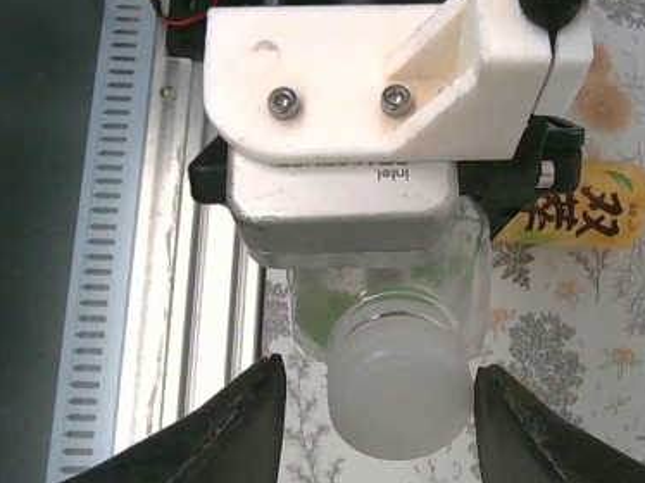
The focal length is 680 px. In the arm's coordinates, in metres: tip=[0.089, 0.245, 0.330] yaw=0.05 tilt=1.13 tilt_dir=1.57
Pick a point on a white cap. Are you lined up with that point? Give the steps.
White cap: at (400, 375)
Where the gripper would land if lowered straight down: (378, 377)
Offset right in the image ≈ 0.004 m
Offset up in the image ≈ 0.000 m
Image right, in the arm's axes = (cos(yaw), sin(yaw)) = (cos(0.05), sin(0.05)) = (0.999, 0.050)
Image up, in the arm's axes = (-sin(yaw), cos(yaw)) = (-0.050, 0.999)
Move = offset right × image right + offset up × image up = 0.004 × (0.999, 0.050) + 0.000 × (-0.050, 0.999) = (0.004, 0.000) m
Goal = tip + move = (0.089, 0.245) + (0.004, 0.000) = (0.093, 0.245) m
Length of the move = √(0.004² + 0.000²) = 0.004 m
Lined up (within 0.02 m)? 0.004 < 0.02, so yes
